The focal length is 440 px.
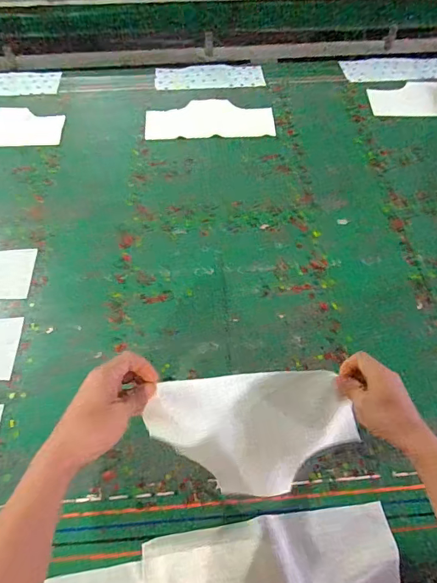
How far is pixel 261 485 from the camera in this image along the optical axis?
0.545 m

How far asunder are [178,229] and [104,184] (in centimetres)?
21.0

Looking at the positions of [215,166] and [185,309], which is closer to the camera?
[185,309]

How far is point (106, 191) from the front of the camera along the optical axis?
0.889 metres

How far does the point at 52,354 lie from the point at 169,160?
486 millimetres

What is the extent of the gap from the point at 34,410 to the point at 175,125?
2.336 ft

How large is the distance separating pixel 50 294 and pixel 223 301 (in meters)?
0.297

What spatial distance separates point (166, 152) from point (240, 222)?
0.871ft

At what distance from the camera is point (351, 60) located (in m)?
1.233

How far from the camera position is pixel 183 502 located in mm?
550

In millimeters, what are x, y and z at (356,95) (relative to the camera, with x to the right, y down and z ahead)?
(352, -499, 1109)

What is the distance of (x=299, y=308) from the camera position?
0.726 metres

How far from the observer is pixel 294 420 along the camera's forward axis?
0.570 meters

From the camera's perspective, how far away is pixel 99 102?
1103 mm

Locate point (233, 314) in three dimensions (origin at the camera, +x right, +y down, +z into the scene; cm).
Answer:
(2.5, 3.8, 71.7)

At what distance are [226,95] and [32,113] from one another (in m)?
0.491

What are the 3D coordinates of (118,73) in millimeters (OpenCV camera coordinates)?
(-278, -606, 1207)

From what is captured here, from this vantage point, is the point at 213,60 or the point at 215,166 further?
the point at 213,60

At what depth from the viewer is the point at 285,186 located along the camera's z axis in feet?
2.956

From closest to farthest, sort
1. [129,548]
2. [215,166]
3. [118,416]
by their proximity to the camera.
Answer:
[118,416], [129,548], [215,166]

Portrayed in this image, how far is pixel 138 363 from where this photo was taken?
1.573ft

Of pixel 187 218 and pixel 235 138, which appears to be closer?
pixel 187 218

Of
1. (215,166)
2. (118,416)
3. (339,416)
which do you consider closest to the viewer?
(118,416)
